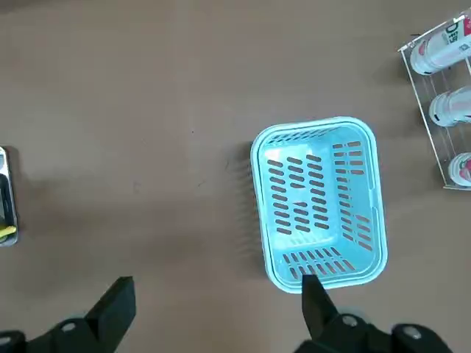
The breadth of the basket seen at [316, 169] is about 20cm.
End to end, the basket seen at [316, 169] spans about 28cm.
The basket seen at [316, 169] is at a depth of 60cm.
